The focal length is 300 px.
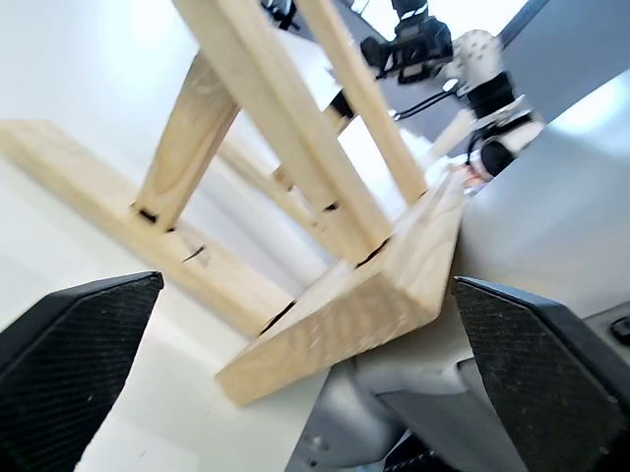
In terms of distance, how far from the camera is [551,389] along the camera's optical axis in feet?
0.20

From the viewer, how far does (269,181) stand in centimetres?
33.9

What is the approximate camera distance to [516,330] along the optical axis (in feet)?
0.24

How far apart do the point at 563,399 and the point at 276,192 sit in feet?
1.02

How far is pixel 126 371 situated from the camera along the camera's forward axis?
3.30 inches

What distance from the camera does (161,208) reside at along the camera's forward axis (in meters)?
0.19

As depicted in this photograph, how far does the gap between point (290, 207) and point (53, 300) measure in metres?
0.28

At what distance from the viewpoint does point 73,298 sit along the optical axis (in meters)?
0.06

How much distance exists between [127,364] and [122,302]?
20 millimetres

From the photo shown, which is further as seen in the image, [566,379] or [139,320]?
[139,320]

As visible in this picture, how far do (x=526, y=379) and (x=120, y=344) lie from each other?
10.1 centimetres

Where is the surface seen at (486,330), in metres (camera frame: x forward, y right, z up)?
(0.083, 0.048, -0.020)

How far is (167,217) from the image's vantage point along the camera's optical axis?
195 mm

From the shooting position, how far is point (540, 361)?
2.57 inches

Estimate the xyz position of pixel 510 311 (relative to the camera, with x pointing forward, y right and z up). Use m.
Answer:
(0.073, 0.048, -0.013)

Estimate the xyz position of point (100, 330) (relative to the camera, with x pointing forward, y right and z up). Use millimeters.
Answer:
(70, -50, -17)

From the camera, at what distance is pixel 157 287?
0.314 ft
